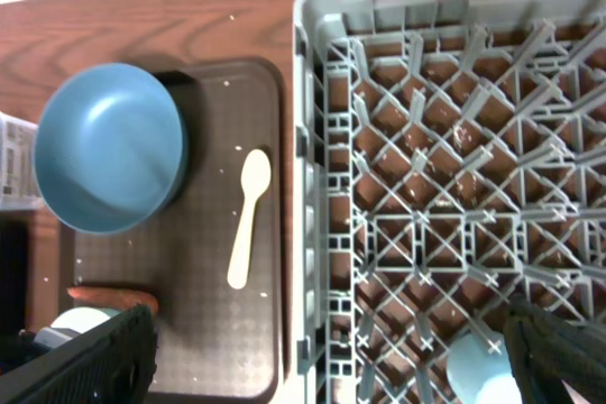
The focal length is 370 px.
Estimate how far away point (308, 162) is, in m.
0.34
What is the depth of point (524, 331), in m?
0.09
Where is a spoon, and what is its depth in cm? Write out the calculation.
Pixel: (257, 168)
Endpoints: (230, 285), (261, 152)
Apparent size = √((261 − 230)² + (285 − 152)²) = 137 px
Physical size ≈ 15.9 cm
Depth = focal length × physical size ÷ apparent size = 370 × 15.9 ÷ 137 = 42.9 cm
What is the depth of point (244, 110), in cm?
44.2
